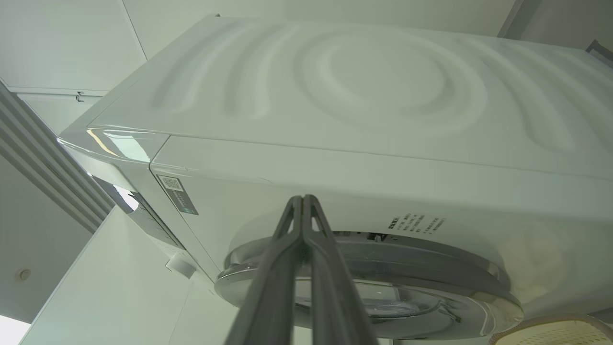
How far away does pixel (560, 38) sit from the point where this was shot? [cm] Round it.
About 56 centimeters.

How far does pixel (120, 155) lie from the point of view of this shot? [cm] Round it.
23 centimeters from the camera.

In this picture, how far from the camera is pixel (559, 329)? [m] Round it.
That's 0.35 meters.

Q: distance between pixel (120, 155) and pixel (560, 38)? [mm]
Just about 942 millimeters.

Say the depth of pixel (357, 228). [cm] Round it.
Roughly 24 centimeters.

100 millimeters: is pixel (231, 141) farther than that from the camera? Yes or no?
Yes

